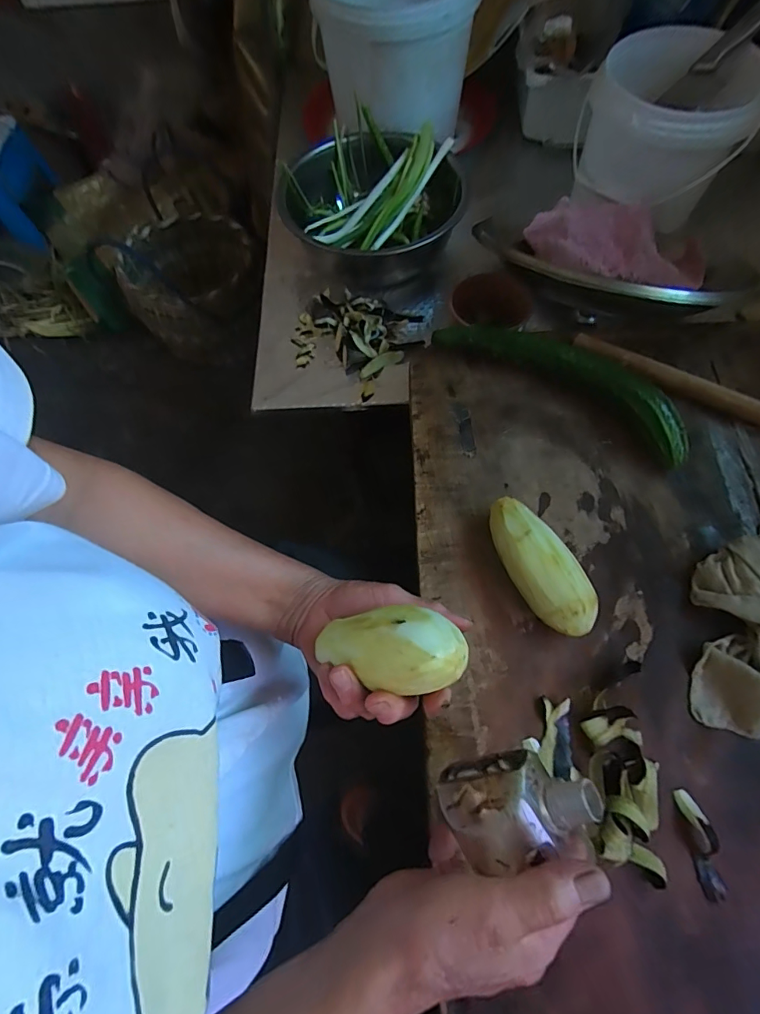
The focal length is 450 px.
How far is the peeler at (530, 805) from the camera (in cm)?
24.1
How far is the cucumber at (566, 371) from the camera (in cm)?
45.7
